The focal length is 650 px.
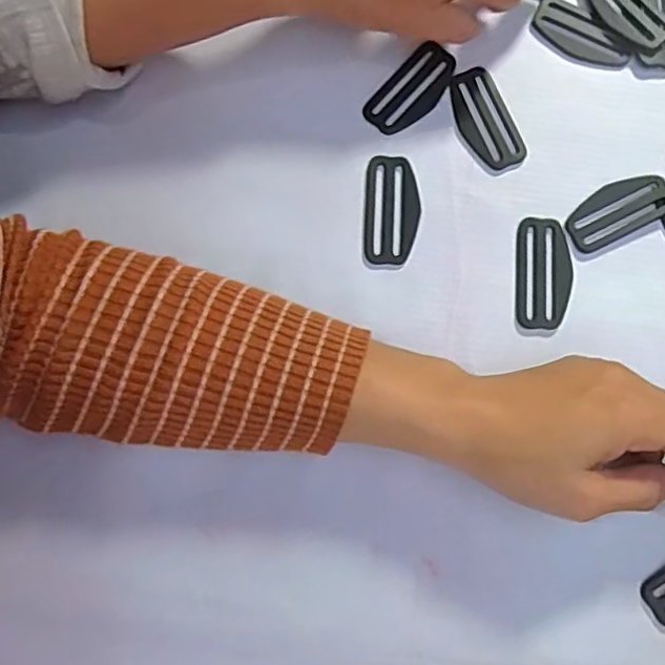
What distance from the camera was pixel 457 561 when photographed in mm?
319

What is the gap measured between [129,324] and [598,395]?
0.647 feet

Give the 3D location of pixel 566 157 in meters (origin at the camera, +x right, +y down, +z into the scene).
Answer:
(0.129, -0.097, 0.337)

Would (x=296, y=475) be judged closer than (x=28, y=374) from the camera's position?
No

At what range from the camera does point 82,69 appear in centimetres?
31.8

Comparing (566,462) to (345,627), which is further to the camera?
(345,627)

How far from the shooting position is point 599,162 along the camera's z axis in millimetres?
332

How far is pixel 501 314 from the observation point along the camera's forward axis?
33.0 cm

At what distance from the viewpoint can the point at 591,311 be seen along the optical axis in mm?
325

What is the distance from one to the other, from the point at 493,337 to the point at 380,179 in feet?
0.34

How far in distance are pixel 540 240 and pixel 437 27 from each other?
12.2cm

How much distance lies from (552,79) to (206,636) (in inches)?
13.29

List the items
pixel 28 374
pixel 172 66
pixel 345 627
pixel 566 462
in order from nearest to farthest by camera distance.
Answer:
1. pixel 566 462
2. pixel 28 374
3. pixel 345 627
4. pixel 172 66

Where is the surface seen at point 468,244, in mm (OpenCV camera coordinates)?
(73, -48, 337)

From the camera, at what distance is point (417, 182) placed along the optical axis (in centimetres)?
34.5

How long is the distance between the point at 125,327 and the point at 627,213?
252mm

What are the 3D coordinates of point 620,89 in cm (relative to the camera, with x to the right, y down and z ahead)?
(16.3, -13.8, 33.9)

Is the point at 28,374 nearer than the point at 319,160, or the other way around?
the point at 28,374

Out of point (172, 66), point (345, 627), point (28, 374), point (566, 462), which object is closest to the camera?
point (566, 462)

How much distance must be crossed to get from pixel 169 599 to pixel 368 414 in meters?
0.14

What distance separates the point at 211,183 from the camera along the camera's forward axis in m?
0.36

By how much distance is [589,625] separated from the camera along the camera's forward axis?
12.11 inches

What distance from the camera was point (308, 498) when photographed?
1.090ft
